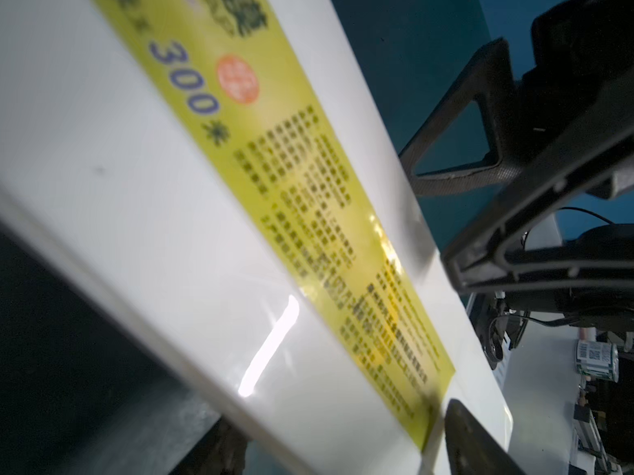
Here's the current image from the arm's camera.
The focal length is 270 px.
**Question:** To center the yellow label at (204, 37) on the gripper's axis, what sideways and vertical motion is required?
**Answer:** 1.0 inches to the left and 3.8 inches up

